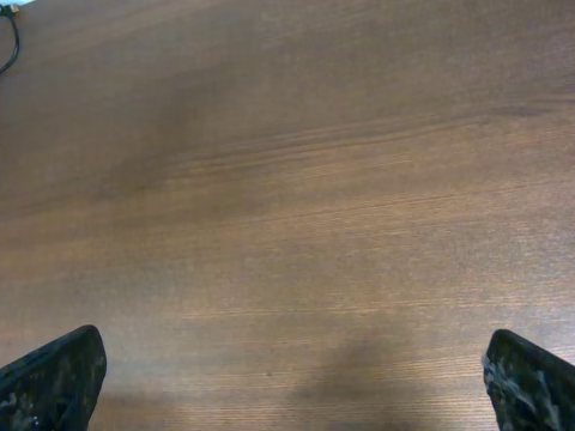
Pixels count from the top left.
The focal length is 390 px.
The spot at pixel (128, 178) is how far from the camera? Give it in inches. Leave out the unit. 20.8
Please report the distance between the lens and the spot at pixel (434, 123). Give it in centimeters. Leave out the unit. 41.4
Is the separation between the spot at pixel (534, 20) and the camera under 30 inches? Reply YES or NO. YES
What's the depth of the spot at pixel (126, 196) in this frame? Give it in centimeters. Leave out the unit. 52.1
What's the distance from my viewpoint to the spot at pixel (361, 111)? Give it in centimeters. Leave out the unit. 44.5
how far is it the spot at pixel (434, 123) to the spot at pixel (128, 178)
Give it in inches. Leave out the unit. 15.5
